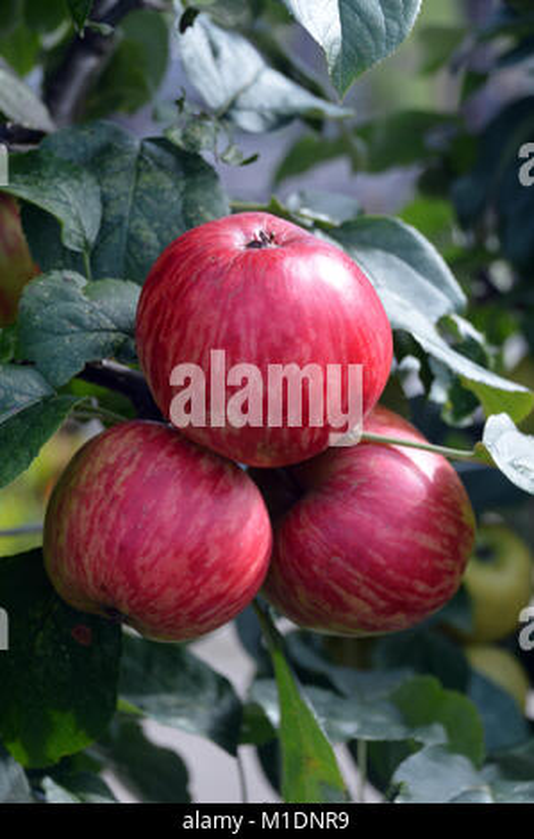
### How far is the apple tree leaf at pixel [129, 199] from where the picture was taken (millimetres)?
516

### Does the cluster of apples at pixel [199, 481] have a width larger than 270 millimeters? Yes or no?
no

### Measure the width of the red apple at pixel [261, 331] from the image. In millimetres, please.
73

